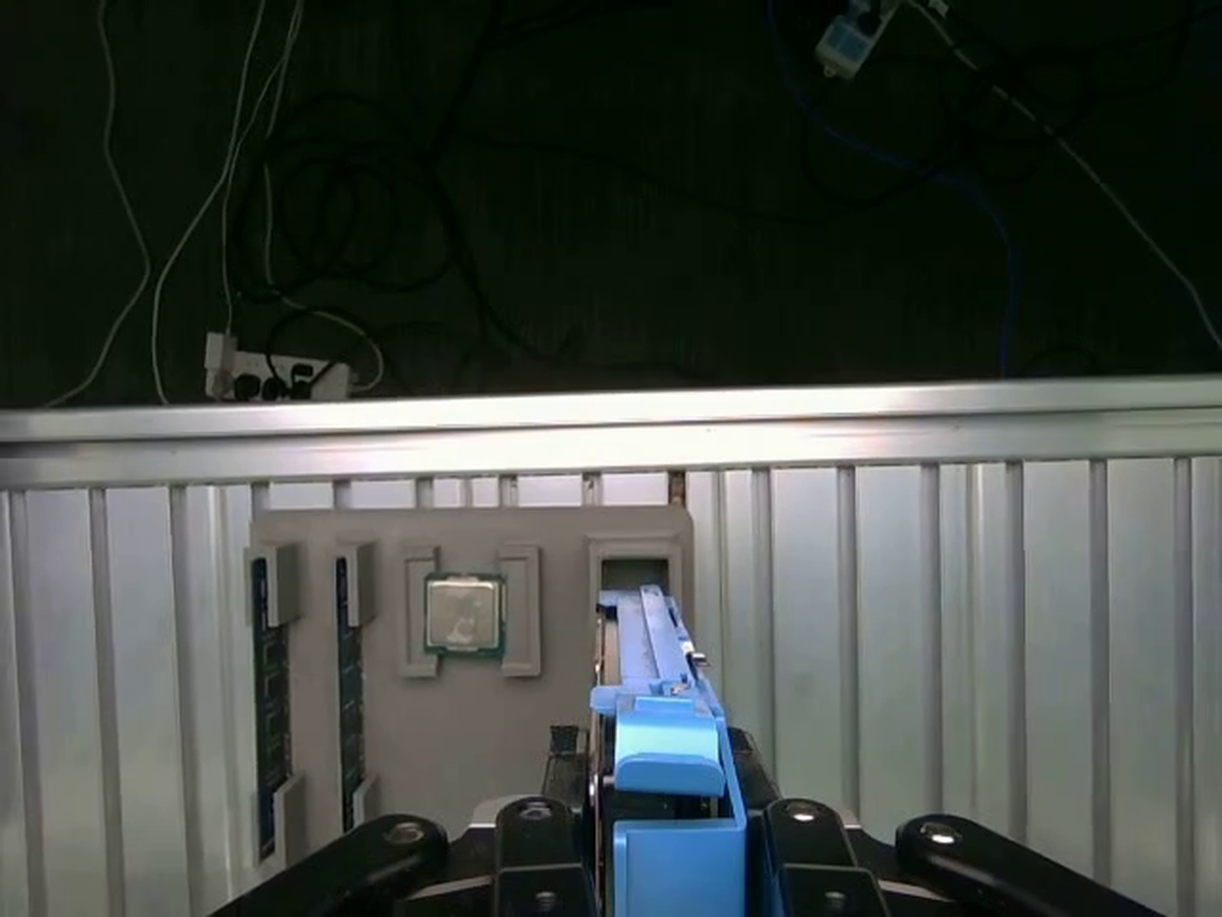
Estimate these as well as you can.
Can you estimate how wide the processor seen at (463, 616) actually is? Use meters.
0.035 m
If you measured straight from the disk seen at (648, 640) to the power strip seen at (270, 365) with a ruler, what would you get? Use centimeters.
114.1 cm
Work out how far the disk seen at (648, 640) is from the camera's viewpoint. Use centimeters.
19.9 cm
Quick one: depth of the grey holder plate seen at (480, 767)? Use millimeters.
353 mm
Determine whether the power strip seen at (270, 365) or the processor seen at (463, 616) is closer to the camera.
the processor
